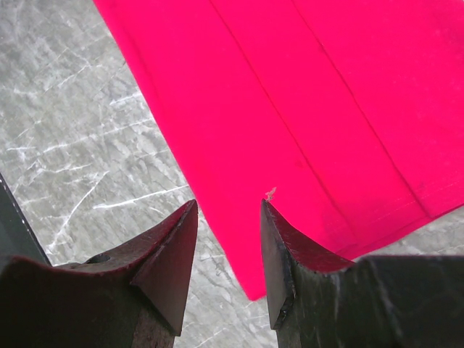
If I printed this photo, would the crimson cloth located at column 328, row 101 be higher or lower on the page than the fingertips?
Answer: higher
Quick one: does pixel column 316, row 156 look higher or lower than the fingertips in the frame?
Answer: higher
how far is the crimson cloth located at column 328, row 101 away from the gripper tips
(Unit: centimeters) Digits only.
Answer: 13.7
